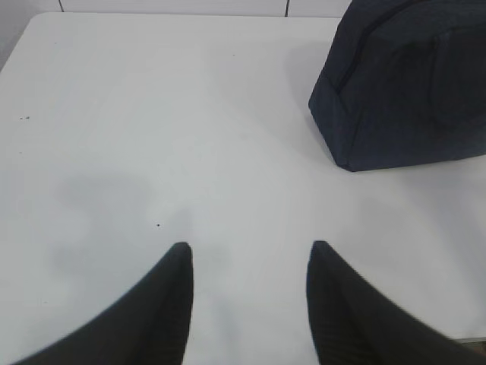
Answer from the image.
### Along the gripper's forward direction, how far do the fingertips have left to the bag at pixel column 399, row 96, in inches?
12.2

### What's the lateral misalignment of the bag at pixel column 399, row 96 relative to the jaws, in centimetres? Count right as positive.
+16.4

